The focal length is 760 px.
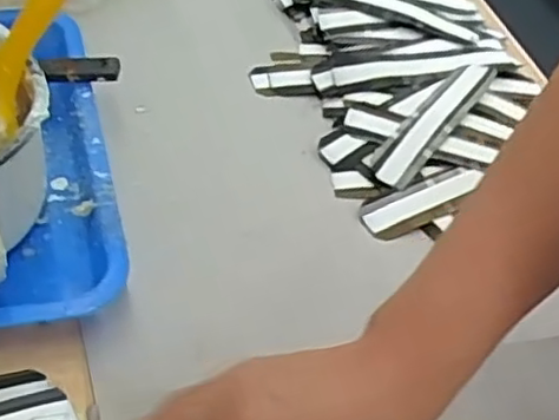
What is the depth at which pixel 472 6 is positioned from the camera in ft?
2.183

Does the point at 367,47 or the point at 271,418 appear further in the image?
the point at 367,47

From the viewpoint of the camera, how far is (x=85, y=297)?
1.369 feet

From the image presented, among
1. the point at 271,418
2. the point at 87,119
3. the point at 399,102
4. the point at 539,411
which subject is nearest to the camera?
the point at 271,418

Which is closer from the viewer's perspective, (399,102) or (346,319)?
(346,319)

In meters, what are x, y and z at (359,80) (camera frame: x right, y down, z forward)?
(0.059, -0.097, 0.588)

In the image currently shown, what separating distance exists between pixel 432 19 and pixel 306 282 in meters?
0.269

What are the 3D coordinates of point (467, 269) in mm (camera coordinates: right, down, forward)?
(78, 25, 332)

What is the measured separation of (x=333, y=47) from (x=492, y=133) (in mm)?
142

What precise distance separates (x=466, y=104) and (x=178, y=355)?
0.927 feet

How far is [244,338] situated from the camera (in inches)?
18.20

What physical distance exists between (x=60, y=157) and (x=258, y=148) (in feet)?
0.463

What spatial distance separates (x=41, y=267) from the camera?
0.452 metres

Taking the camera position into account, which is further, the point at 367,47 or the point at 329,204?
the point at 367,47

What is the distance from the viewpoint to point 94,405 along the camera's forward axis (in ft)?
1.316

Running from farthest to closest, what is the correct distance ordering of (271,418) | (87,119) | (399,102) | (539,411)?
(399,102) > (87,119) > (539,411) > (271,418)

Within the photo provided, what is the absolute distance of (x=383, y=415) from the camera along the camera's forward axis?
327 millimetres

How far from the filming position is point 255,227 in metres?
0.510

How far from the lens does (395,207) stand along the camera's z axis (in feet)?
1.713

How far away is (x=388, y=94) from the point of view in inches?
22.83

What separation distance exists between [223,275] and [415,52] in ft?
0.821

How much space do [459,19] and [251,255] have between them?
29.1cm

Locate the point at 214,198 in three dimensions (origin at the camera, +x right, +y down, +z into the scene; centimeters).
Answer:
(-4.5, -0.8, 52.4)
